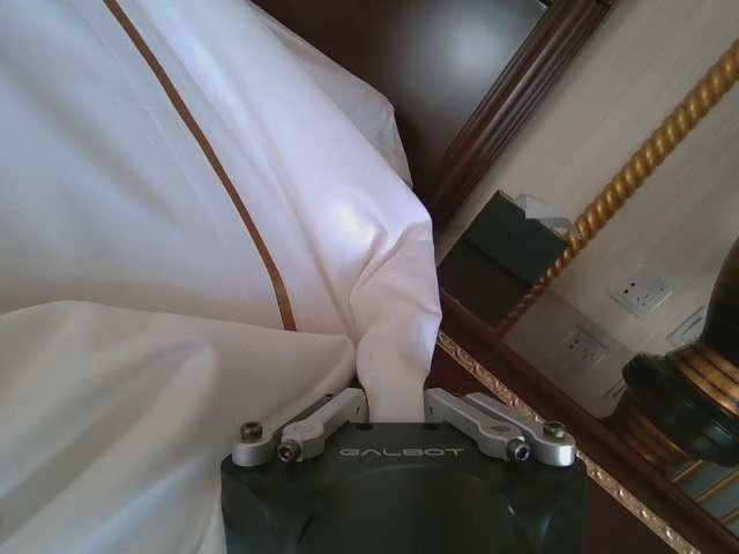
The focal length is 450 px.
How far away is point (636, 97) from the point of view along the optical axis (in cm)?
79.4

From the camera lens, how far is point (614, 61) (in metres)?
0.80

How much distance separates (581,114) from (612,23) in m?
0.16

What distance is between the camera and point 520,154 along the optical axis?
885 millimetres

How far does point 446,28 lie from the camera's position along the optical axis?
84.4cm

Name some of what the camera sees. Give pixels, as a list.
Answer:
- white bedding (392, 313)

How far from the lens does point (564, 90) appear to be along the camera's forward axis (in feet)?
2.74

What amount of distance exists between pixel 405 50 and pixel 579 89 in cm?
33.4

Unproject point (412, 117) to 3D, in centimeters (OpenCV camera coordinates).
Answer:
(10.0, -32.7, 90.6)

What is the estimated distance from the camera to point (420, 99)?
89.0 cm

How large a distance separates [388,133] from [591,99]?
0.38 m

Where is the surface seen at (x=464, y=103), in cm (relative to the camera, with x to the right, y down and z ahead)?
(19.5, -33.9, 86.2)

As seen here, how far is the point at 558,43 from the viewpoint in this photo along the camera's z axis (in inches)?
30.05

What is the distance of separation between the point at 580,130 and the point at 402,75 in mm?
356

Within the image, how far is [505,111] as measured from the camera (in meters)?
0.82
